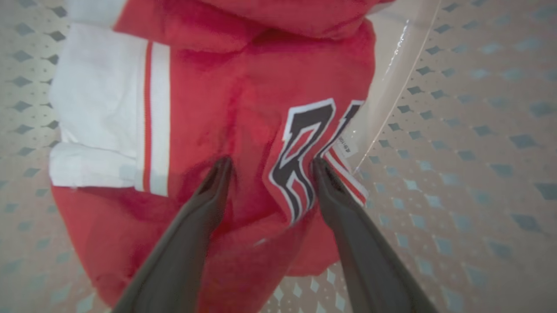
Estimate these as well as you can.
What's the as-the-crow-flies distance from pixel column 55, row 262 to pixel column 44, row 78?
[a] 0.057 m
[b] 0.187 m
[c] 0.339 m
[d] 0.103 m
d
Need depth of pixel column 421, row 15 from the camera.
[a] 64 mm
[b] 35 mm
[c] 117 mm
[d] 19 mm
c
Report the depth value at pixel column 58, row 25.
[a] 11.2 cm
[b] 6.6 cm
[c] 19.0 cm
a
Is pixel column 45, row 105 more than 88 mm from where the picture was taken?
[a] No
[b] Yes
b
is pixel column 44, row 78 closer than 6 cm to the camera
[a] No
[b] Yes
a
